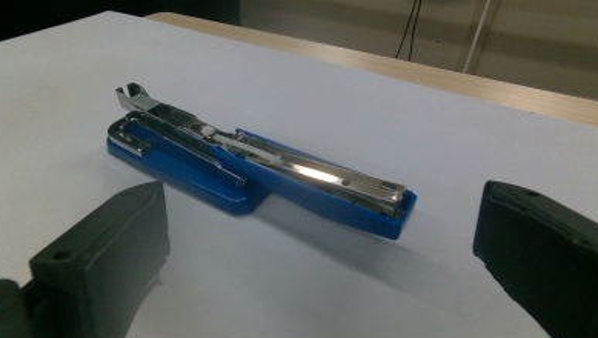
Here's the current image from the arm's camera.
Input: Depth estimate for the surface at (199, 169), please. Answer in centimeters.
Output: Close to 20.8 centimeters.
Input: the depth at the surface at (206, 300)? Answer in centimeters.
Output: Estimated at 15.4 centimeters.
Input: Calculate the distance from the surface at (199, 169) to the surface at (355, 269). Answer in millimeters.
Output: Best guess: 112 millimeters.
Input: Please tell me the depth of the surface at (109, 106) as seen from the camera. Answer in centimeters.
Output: About 29.1 centimeters from the camera.
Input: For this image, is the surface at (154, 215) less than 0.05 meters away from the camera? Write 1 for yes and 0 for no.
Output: 0
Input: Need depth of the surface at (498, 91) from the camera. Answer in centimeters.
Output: Close to 36.1 centimeters.
